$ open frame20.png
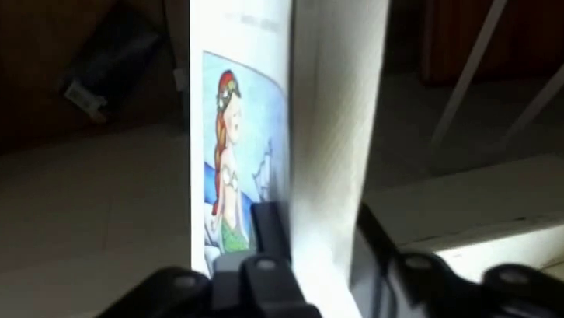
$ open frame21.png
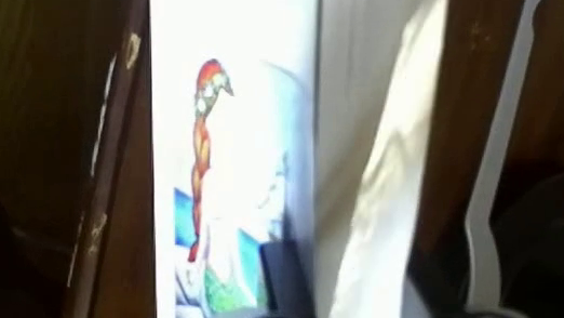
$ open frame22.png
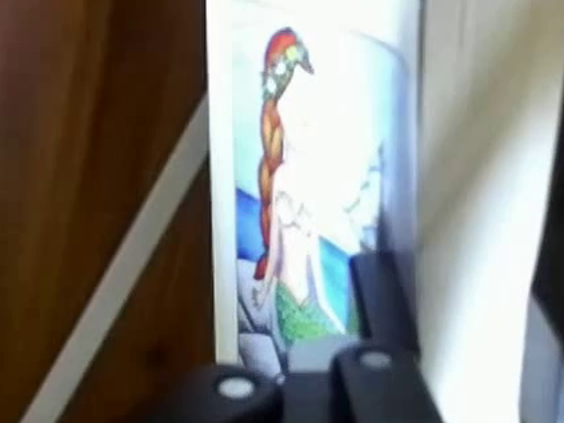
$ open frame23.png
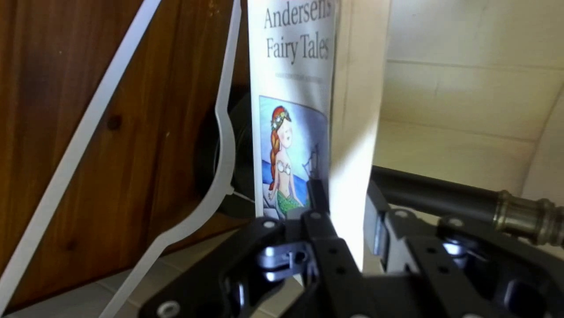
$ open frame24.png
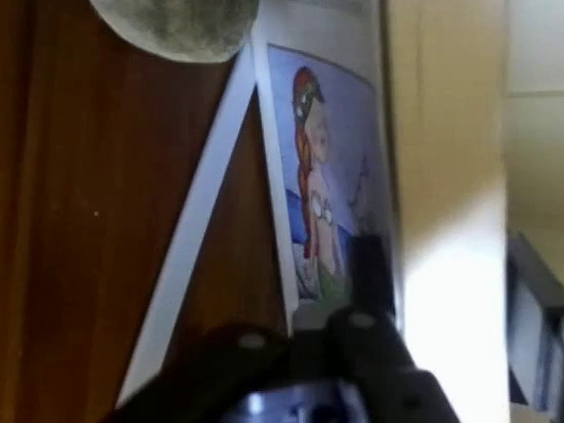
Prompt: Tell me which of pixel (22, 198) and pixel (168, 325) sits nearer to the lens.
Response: pixel (22, 198)

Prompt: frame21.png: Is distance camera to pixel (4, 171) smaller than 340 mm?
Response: Nope

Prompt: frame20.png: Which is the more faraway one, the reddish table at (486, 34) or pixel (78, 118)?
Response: pixel (78, 118)

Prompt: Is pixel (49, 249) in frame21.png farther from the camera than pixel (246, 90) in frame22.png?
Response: Yep

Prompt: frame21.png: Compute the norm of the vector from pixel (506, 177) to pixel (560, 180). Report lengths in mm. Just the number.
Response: 28

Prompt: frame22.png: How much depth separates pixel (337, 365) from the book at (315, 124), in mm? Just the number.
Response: 41

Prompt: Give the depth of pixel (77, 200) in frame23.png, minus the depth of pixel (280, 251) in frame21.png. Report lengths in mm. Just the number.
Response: 66

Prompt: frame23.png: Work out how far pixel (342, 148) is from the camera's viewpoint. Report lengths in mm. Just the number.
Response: 157

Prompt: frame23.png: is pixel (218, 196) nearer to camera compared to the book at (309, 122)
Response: Nope

